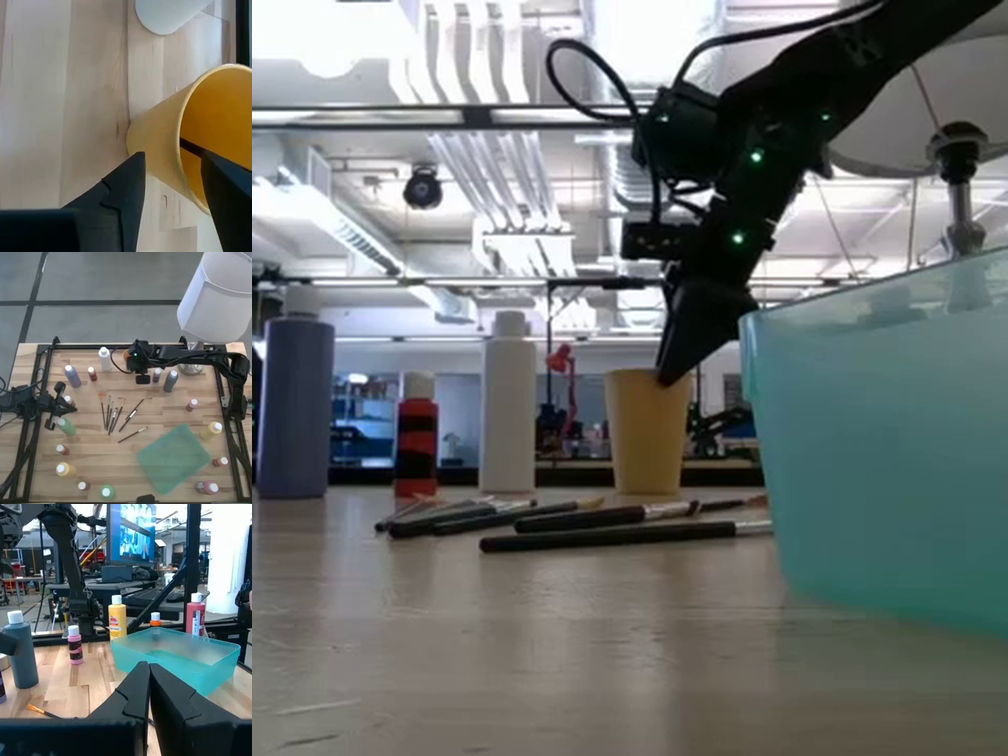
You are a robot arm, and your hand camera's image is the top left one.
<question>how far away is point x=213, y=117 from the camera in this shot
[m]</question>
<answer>0.163 m</answer>
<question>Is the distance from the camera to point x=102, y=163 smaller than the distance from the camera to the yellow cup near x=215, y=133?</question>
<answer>No</answer>
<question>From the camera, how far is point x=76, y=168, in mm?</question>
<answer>188 mm</answer>
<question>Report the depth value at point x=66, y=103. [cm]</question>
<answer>18.8 cm</answer>
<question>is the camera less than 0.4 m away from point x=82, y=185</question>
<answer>Yes</answer>
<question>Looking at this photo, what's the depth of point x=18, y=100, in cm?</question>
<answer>17.8 cm</answer>
